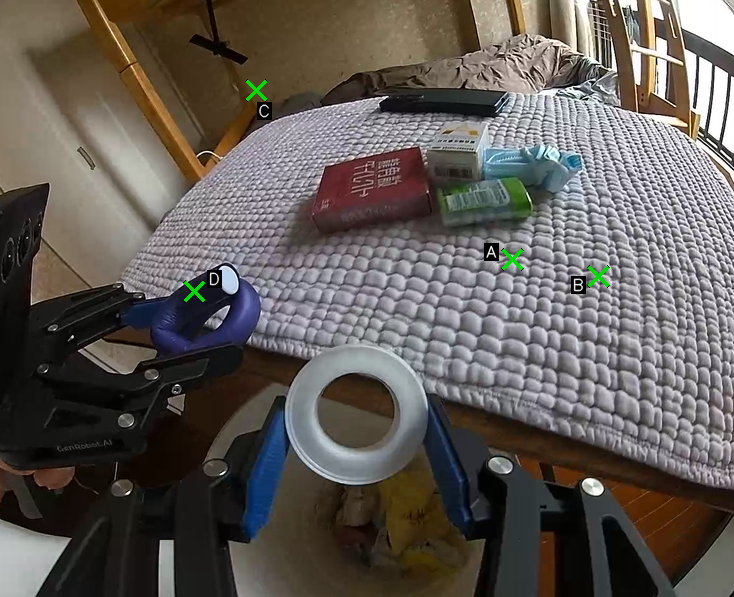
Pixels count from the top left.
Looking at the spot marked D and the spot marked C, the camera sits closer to the spot marked D.
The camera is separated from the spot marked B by 15.3cm.
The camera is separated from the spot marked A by 17.7cm.
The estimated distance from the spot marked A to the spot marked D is 17.6cm.
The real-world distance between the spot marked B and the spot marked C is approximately 240.7cm.
